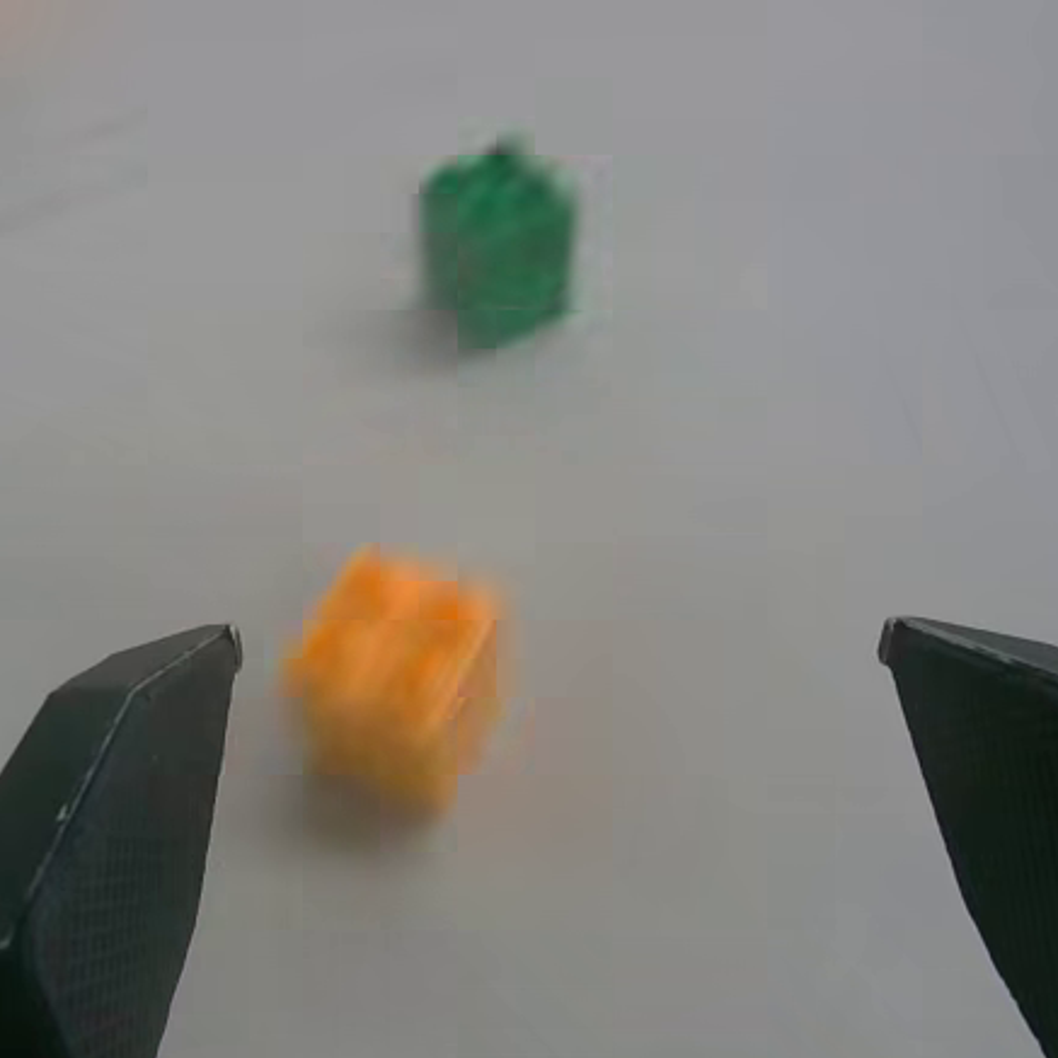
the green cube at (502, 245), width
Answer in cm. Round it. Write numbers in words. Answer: four centimetres
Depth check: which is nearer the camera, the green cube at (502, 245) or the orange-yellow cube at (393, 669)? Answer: the orange-yellow cube
